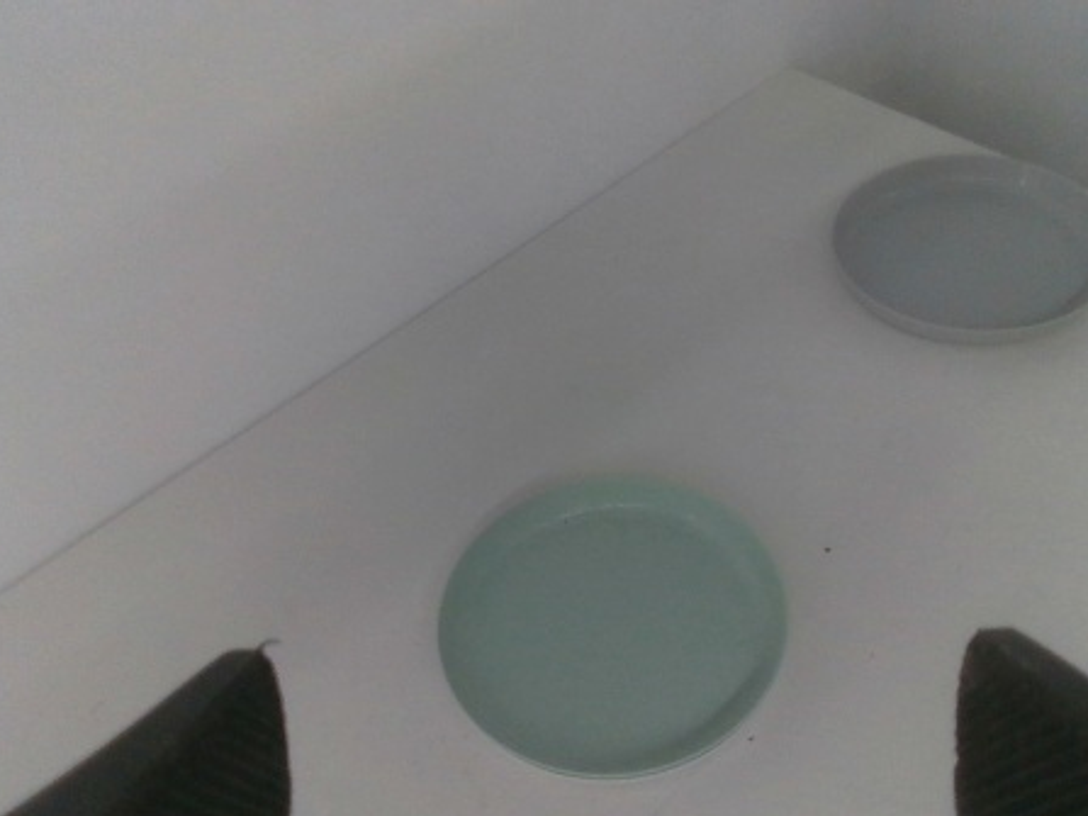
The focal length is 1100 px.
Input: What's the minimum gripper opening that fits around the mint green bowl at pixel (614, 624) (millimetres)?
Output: 180 millimetres wide.
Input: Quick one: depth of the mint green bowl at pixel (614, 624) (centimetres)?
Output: Estimated at 60.2 centimetres.
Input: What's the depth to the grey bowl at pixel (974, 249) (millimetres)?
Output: That's 743 millimetres.
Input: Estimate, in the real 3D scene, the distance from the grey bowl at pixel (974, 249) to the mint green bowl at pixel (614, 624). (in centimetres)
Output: 36.4 centimetres or so.
